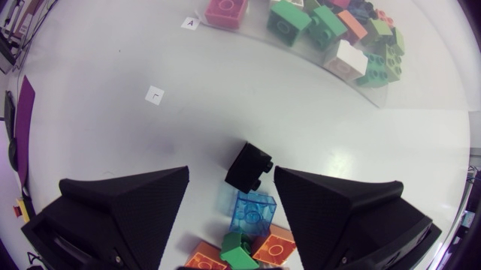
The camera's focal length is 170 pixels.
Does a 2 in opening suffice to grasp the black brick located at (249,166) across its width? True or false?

true

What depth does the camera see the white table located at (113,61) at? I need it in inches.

6.2 in

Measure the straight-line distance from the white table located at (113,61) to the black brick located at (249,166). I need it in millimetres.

193 mm

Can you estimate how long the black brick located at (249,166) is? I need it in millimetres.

31 mm

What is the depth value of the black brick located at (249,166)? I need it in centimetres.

11.3 cm

